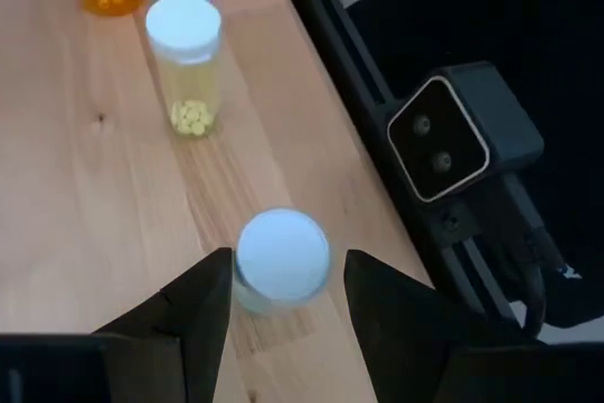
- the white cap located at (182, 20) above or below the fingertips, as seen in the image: above
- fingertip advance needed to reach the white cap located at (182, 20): 4.7 centimeters
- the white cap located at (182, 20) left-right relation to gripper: left
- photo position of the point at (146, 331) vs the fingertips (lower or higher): lower
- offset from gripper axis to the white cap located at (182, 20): left by 3.7 centimeters, then up by 7.4 centimeters
